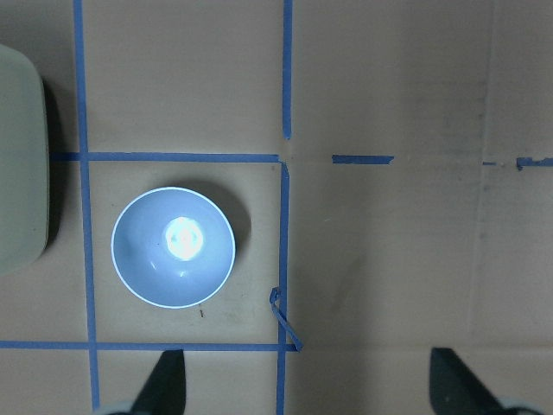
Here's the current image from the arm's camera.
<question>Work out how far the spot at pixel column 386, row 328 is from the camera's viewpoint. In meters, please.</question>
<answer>roughly 0.506 m</answer>
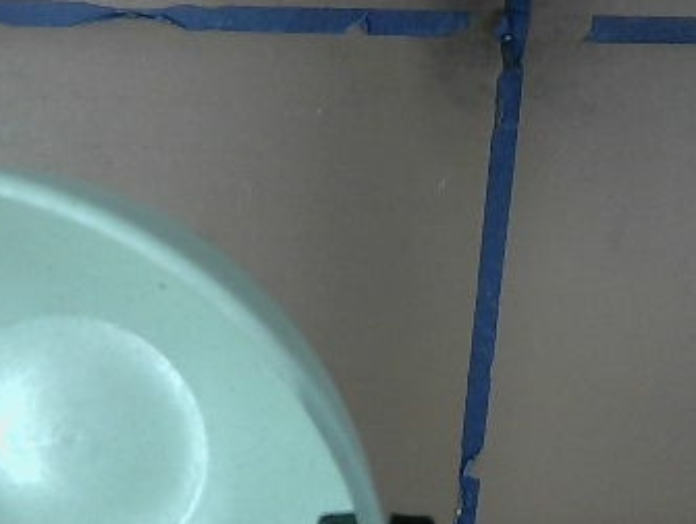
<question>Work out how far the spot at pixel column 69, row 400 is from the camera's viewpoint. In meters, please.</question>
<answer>roughly 0.191 m</answer>
